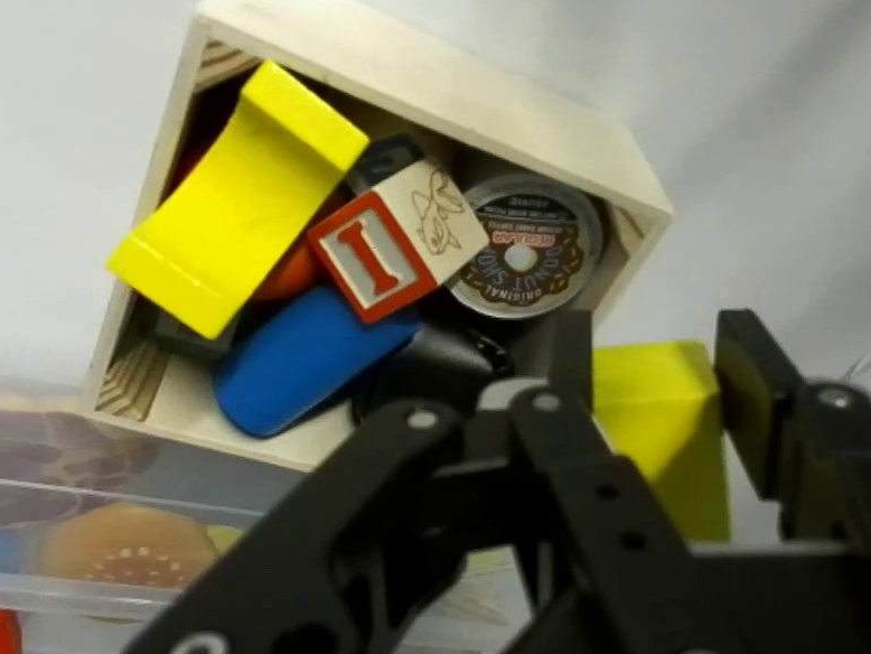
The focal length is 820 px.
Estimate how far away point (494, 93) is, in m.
0.235
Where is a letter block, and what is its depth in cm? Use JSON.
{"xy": [370, 261], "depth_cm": 21.7}
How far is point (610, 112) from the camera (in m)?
0.273
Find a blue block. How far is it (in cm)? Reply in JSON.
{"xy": [307, 360], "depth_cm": 23.8}
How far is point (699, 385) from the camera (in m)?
0.164
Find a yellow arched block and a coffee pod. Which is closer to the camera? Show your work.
Yellow arched block: at (243, 204), depth ≈ 20.4 cm
Coffee pod: at (522, 249), depth ≈ 24.3 cm
Depths: 20.4 < 24.3
Closer to the camera: yellow arched block
